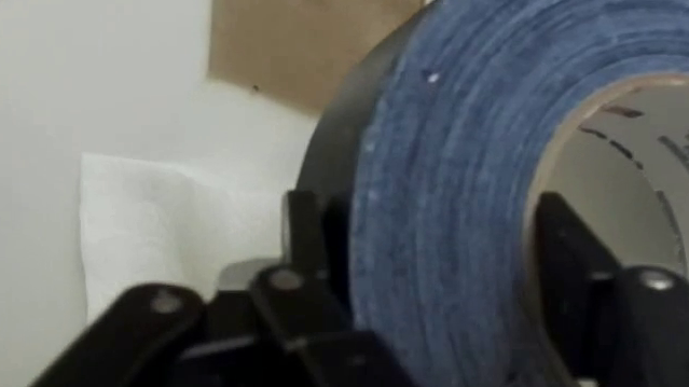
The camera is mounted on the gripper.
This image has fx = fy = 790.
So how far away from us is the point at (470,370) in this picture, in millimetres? 150 mm
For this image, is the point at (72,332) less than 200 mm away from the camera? no
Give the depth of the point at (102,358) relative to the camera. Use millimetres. 104 mm
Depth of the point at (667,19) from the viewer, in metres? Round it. 0.17 m
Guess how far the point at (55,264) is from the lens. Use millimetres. 502 mm
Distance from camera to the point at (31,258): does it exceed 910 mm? no
